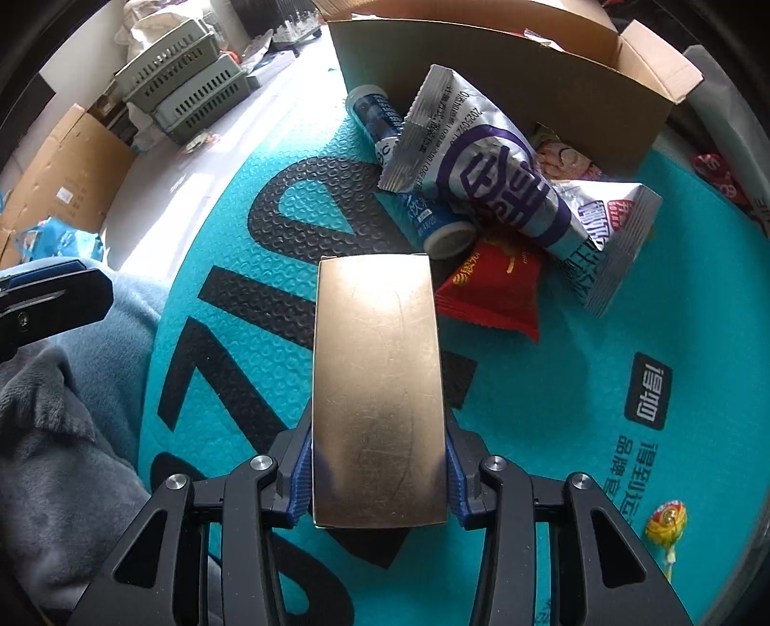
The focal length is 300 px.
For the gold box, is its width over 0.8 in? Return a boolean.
True
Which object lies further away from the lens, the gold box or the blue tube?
The blue tube
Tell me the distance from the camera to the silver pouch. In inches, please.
3.8 in
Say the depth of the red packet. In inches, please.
4.6 in
